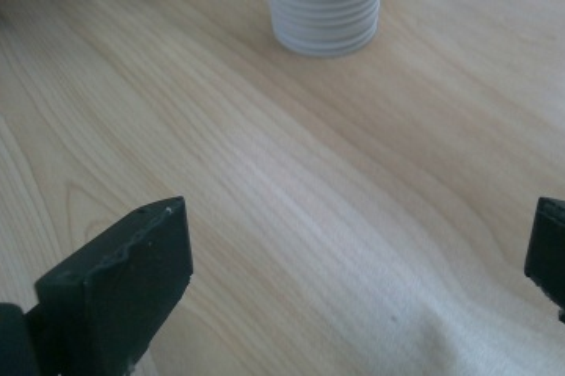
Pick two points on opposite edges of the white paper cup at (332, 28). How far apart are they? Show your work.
Physical span ~ 6.6 cm
Edge pixels: (273, 28), (375, 28)
Span in the image = 375 - 273 = 102 px
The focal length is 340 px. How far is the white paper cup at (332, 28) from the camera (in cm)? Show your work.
Distance from the camera = focal length * physical span / span in the image = 340 * 6.6 / 102 = 22.0 cm
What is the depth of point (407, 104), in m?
0.199
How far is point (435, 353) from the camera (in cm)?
13.1
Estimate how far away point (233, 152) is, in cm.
18.2
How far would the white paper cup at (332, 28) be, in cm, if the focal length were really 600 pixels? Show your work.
Distance from the camera = focal length * physical span / span in the image = 600 * 6.6 / 102 = 38.8 cm
